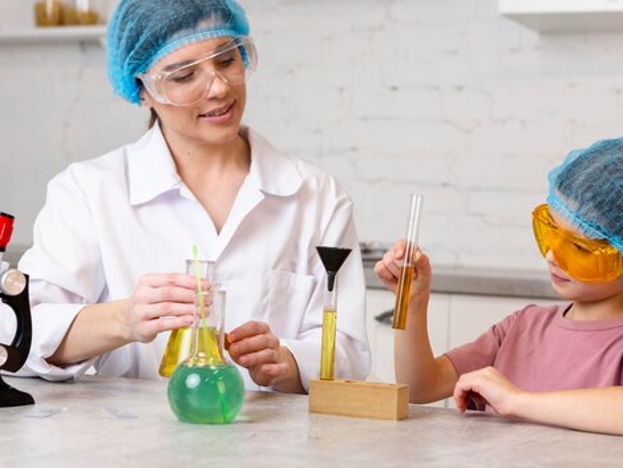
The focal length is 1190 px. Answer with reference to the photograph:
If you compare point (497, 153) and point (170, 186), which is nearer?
point (170, 186)

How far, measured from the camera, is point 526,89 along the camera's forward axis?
3691mm

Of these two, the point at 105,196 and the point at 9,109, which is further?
the point at 9,109

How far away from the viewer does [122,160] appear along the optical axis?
88.4 inches

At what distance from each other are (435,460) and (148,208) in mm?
971

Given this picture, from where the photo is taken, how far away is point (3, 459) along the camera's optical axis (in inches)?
53.5

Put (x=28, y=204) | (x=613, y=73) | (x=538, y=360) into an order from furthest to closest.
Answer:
(x=28, y=204) > (x=613, y=73) > (x=538, y=360)

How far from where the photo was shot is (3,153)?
14.4 feet

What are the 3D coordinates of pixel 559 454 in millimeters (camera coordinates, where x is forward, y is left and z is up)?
(1453, -303, -268)

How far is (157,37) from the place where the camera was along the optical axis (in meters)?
2.11

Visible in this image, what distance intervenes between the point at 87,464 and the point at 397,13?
2735 millimetres

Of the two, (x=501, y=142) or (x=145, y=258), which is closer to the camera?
(x=145, y=258)

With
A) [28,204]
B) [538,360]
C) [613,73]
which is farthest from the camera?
[28,204]

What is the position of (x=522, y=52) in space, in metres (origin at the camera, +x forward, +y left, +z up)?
(3.69, -0.65, 0.56)

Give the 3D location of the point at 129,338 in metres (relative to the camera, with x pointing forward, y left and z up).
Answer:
(1.86, 0.28, -0.16)

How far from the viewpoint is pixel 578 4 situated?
129 inches

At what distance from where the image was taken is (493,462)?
4.58 feet

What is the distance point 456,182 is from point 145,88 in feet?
5.69

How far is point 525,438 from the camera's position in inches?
61.1

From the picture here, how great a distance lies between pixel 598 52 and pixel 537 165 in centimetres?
39

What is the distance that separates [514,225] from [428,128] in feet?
1.37

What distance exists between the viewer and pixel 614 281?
1908mm

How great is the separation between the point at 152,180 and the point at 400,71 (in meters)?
1.80
